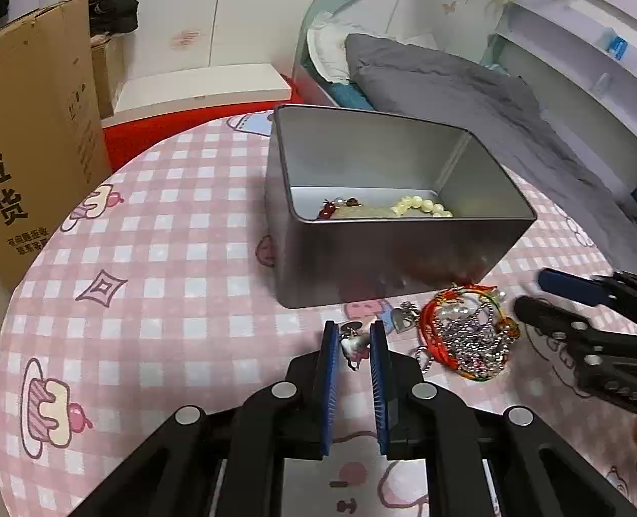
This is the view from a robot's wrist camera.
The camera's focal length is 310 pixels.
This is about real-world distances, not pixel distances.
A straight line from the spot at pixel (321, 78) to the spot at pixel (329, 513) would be 122.3 cm long.
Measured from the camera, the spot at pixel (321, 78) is 104.2 cm away.
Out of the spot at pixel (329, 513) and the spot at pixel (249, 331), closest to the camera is the spot at pixel (329, 513).
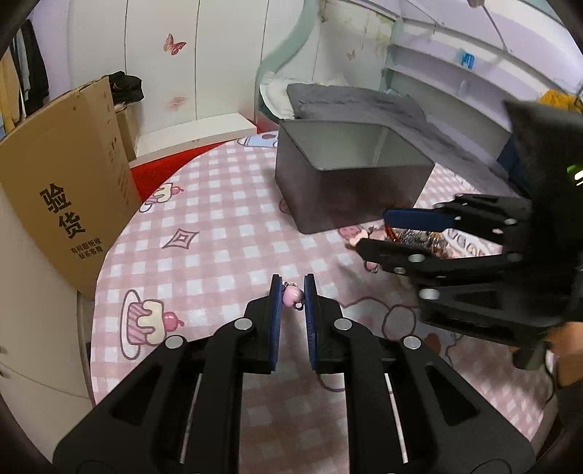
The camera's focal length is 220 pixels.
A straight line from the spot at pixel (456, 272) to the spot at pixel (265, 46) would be 145.0 cm long.
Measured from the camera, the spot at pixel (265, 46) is 102.3 cm away.
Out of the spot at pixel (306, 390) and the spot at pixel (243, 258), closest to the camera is the spot at pixel (306, 390).
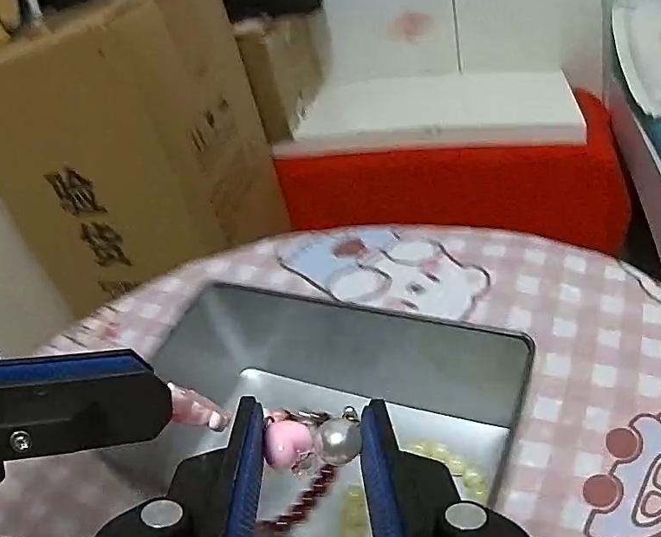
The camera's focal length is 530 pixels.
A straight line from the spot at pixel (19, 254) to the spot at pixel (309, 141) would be 67.0 cm long.
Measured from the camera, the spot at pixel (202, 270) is 35.3 cm away.
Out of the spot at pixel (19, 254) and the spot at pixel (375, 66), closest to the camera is the spot at pixel (19, 254).
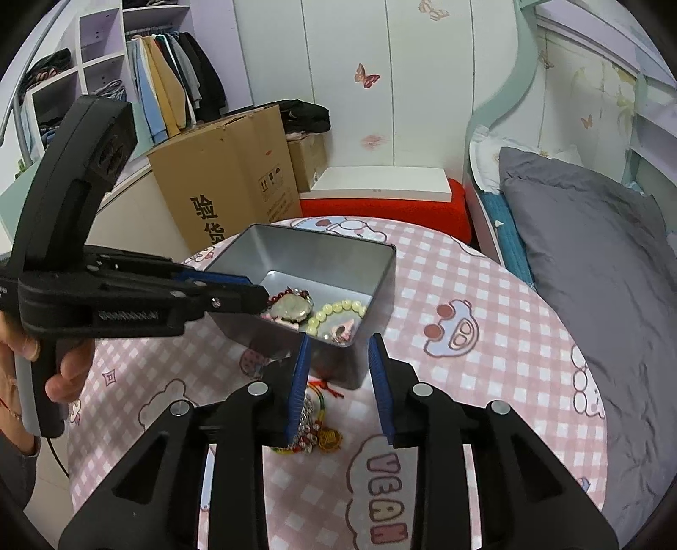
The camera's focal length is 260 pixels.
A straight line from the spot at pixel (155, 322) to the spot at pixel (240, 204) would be 80.1 cm long.
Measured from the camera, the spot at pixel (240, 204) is 79.5 cm away.
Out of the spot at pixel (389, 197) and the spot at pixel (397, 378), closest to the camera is the spot at pixel (397, 378).
